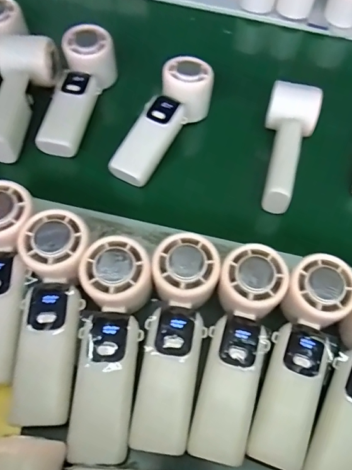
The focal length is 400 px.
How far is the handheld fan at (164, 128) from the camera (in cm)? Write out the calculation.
Endpoints: (202, 60), (131, 185)
True span ≈ 15.8 cm
Span in pixels = sqrt((202 - 131)^2 + (185 - 60)^2) = 144 px
Distance = focal length * true span / span in pixels = 400 * 15.8 / 144 = 43.9 cm
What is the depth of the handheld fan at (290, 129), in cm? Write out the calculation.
Endpoints: (300, 84), (270, 213)
True span ≈ 14.4 cm
Span in pixels = sqrt((300 - 270)^2 + (213 - 84)^2) = 132 px
Distance = focal length * true span / span in pixels = 400 * 14.4 / 132 = 43.6 cm
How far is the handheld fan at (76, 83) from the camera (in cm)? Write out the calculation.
Endpoints: (98, 25), (63, 157)
True span ≈ 15.8 cm
Span in pixels = sqrt((98 - 63)^2 + (157 - 25)^2) = 137 px
Distance = focal length * true span / span in pixels = 400 * 15.8 / 137 = 46.1 cm
